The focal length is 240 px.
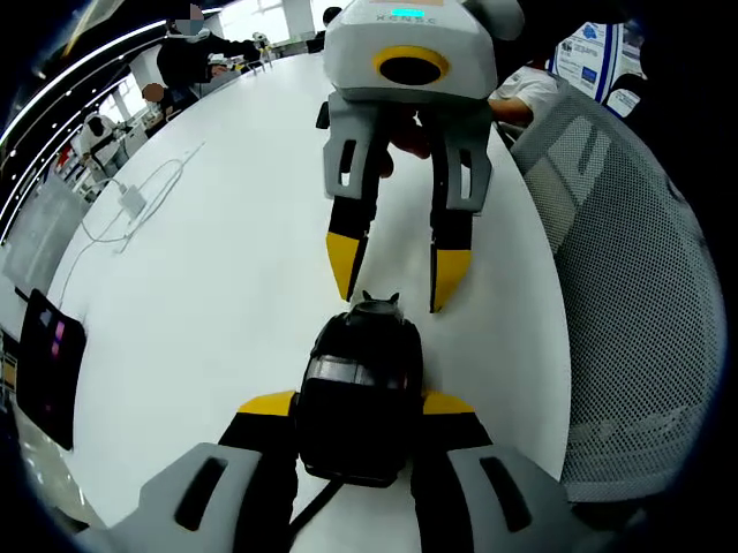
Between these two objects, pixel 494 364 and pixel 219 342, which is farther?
pixel 219 342

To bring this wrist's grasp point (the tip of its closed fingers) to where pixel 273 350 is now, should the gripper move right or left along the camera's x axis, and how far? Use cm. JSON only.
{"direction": "left", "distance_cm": 7.0}

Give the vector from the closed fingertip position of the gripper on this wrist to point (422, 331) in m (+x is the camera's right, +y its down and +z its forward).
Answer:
(0.039, -0.022, 0.052)

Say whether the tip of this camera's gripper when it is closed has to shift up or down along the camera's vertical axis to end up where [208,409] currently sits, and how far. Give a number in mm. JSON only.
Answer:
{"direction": "down", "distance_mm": 44}

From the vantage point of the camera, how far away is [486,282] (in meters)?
0.18

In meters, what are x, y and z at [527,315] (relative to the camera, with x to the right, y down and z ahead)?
(0.135, 0.029, 0.165)

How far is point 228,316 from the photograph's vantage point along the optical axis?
0.602ft

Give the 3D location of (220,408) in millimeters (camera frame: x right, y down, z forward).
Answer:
(-109, 99, 144)

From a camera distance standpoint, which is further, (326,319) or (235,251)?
(235,251)

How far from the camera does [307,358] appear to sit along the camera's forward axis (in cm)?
16.4

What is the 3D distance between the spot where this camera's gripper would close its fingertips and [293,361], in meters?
0.07

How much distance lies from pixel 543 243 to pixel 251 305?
0.28 meters

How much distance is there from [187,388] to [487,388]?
23.6 centimetres

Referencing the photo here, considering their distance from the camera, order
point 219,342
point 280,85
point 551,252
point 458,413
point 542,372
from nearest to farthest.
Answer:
point 458,413 → point 542,372 → point 219,342 → point 551,252 → point 280,85

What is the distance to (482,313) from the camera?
17.0cm

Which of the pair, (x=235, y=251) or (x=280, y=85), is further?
(x=280, y=85)

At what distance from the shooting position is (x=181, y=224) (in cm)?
25.4

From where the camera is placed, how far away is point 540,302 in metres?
0.17

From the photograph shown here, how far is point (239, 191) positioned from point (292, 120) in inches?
8.42

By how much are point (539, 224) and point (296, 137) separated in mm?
357

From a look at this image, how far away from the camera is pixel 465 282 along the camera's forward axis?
0.18 m

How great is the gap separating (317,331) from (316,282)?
0.04 metres

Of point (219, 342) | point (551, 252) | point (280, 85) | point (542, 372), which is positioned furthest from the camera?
point (280, 85)

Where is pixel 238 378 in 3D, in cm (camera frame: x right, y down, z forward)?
(-9.5, 7.5, 15.7)

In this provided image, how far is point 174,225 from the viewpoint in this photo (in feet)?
0.84

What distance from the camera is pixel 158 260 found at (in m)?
0.23

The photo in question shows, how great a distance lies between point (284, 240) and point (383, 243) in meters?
0.09
